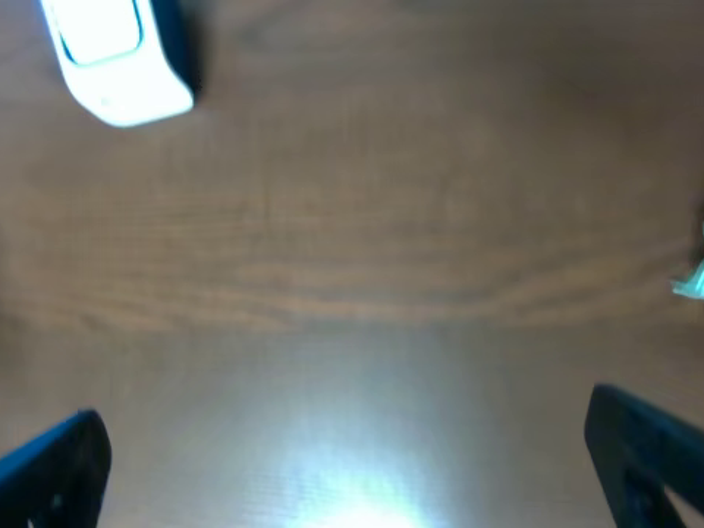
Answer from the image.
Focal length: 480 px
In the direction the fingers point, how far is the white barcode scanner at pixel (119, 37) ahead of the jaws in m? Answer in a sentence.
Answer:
It's 0.315m.
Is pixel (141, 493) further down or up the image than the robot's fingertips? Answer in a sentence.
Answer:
Pixel (141, 493) is further down in the image.
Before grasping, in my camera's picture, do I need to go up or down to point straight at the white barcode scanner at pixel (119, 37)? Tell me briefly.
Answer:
Up, in the image.
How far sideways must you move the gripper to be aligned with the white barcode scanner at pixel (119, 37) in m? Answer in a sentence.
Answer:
My estimate is 0.160m left.
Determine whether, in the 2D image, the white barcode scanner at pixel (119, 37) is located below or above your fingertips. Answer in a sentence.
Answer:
The white barcode scanner at pixel (119, 37) appears above the fingertips in the 2D image.
